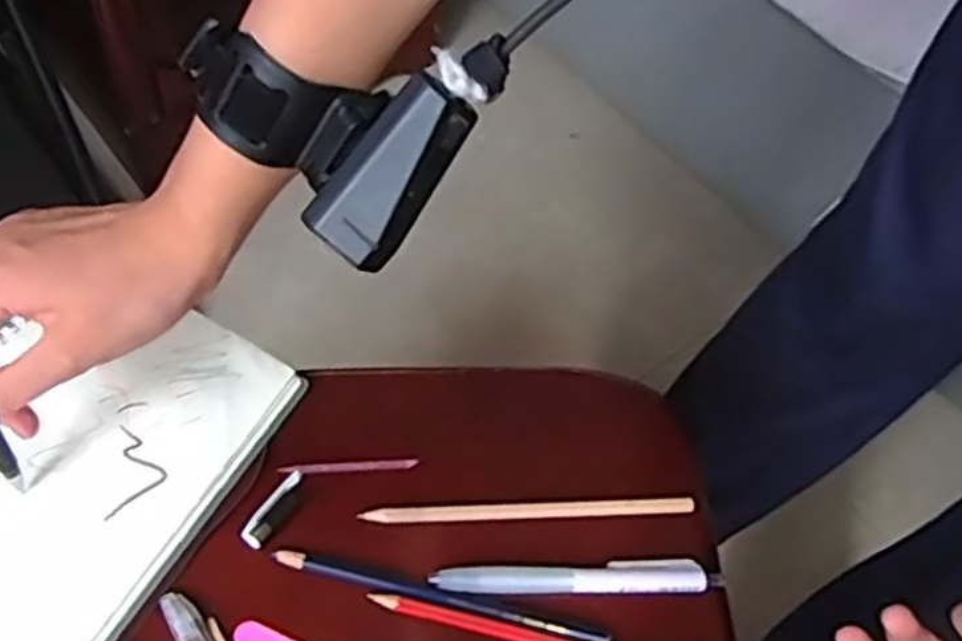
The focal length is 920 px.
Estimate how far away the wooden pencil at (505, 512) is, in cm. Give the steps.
Opposite edges: (357, 517), (695, 504)
Real span parallel to the image plane ~ 16.6 cm
Apparent span = sqrt((695 - 357)**2 + (517 - 504)**2) = 338 px
Depth = focal length * real span / apparent span = 920 * 16.6 / 338 = 45.2 cm
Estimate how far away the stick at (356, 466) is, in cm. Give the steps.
Opposite edges: (276, 470), (418, 463)
Real span parallel to the image plane ~ 7.1 cm
Apparent span = sqrt((418 - 276)**2 + (470 - 463)**2) = 142 px
Depth = focal length * real span / apparent span = 920 * 7.1 / 142 = 46.0 cm
